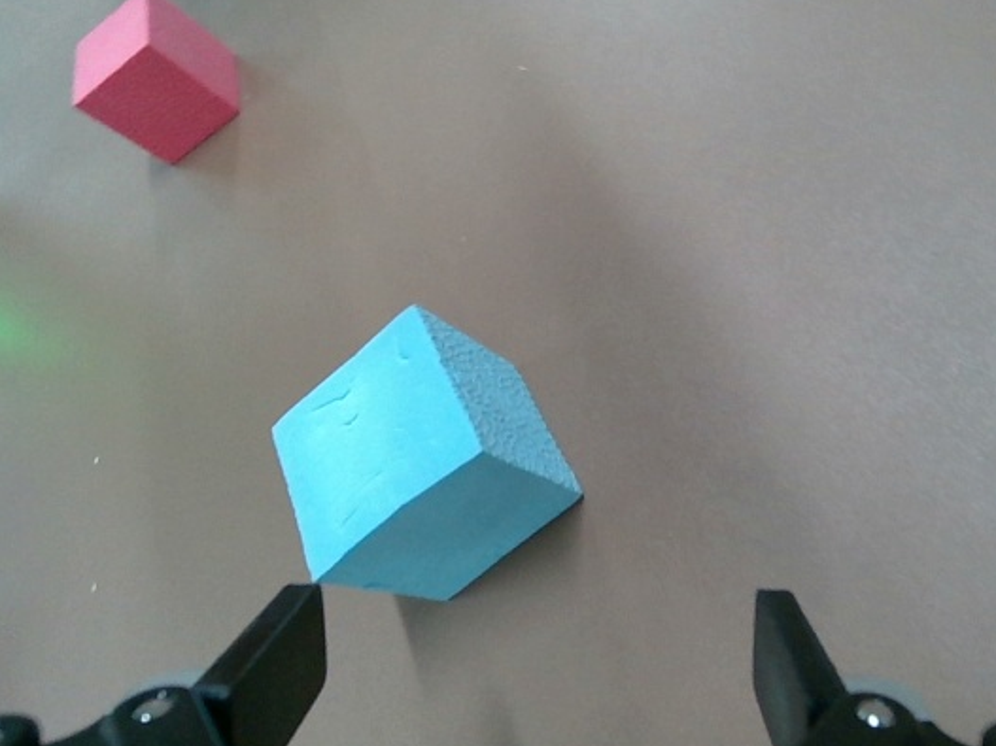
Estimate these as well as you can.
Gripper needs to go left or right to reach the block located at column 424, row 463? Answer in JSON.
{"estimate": "left"}
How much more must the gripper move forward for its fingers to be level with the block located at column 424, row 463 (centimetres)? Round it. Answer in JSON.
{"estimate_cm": 4}
